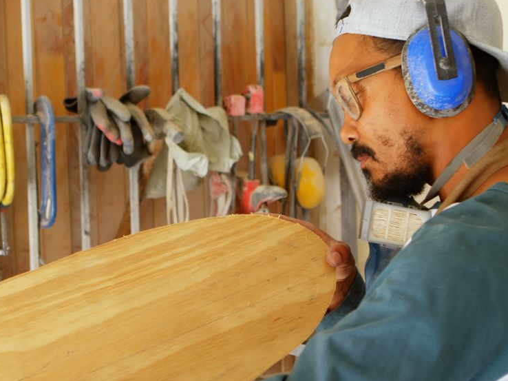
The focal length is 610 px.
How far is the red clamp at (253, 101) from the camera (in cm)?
231.6
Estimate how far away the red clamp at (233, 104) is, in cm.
228.3
